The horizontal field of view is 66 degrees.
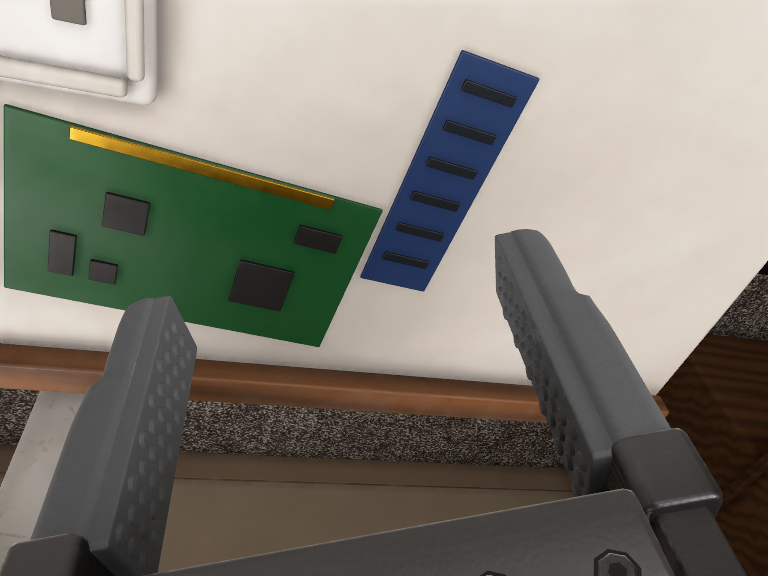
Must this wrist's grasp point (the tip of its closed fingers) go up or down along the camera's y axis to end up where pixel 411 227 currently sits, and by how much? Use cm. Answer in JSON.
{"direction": "up", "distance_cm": 4.9}

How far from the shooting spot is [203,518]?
173.4 centimetres

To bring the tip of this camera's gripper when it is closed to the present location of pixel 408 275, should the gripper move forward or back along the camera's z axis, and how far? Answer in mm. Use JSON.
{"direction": "forward", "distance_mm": 372}

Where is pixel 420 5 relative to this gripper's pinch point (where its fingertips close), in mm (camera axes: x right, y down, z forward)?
(32, -175, 233)

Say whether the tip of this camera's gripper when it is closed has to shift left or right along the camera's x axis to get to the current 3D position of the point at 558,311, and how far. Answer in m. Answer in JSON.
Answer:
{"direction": "right", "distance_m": 0.040}

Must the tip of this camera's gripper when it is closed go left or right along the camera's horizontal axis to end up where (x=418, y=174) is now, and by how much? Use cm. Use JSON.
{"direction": "right", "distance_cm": 3.5}

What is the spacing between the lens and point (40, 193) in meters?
0.414

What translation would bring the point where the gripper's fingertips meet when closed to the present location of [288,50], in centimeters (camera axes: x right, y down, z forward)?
(-5.0, -15.1, 24.2)

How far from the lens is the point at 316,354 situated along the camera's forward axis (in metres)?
0.558

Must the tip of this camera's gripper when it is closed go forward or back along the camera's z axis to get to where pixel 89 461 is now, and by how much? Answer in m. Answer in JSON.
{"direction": "back", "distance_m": 0.037}

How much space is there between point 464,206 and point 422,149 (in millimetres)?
62

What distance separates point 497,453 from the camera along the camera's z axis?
207.5cm

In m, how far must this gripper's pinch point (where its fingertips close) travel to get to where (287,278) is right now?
0.362

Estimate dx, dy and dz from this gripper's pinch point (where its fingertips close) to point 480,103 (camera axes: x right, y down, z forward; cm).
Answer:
(7.6, -12.8, 27.6)

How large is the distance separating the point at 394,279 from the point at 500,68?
0.190 meters

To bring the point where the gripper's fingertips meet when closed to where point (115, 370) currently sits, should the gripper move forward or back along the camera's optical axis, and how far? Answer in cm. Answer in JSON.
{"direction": "back", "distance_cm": 2.1}

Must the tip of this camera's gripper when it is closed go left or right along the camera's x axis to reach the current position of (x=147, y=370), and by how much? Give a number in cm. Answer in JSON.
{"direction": "left", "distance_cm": 3.4}

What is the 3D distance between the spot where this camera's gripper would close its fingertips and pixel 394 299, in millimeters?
393

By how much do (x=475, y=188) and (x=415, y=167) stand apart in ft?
0.169

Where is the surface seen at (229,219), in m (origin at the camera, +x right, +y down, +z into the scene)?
(-0.117, -0.052, 0.446)
